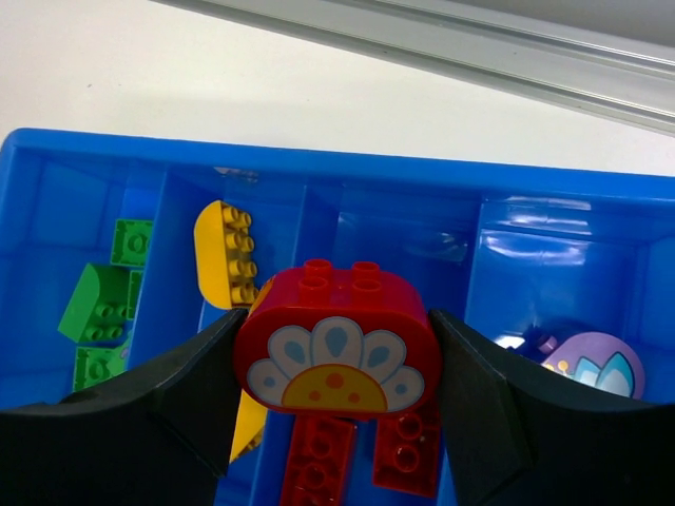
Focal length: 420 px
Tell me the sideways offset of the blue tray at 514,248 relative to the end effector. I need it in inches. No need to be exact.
4 inches to the right or so.

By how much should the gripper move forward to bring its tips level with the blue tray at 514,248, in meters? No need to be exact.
0.07 meters more.

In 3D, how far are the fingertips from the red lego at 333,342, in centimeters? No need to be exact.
3 centimeters, roughly.

